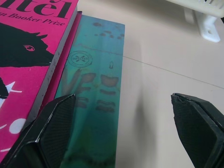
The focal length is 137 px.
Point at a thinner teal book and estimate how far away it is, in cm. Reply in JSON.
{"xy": [94, 104], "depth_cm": 11.4}
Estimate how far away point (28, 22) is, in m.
0.116
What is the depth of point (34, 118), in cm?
7.5
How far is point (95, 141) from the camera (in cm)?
9.7
